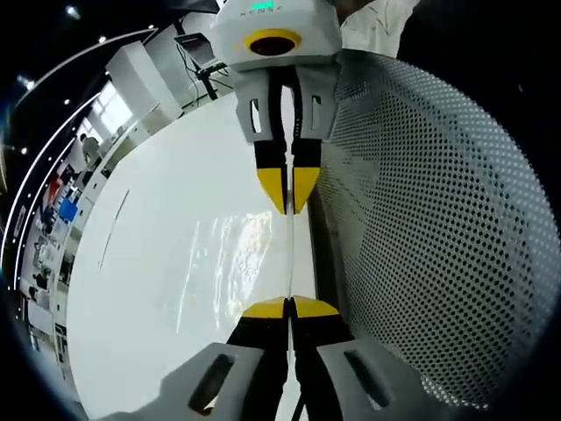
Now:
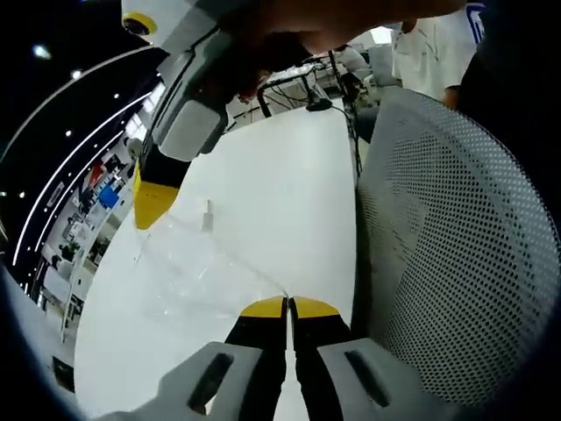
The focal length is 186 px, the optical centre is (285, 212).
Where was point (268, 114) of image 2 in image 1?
[215, 97]
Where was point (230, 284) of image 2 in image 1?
[187, 267]
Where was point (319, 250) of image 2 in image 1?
[268, 217]
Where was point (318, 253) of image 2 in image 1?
[267, 220]
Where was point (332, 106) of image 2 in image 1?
hidden
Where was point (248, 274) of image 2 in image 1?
[202, 252]
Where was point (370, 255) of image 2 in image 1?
[320, 215]
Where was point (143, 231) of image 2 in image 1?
[102, 235]
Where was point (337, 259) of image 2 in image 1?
[287, 222]
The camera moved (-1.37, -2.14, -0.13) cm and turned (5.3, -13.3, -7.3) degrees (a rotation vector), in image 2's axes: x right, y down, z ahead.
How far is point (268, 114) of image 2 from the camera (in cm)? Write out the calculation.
Same point in image 1: (215, 97)
Lens distortion: too large to triangulate
Depth by eye ≈ 90.7 cm
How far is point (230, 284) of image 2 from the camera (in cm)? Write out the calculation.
Same point in image 1: (187, 267)
Lens distortion: too large to triangulate
Depth by eye ≈ 25.5 cm
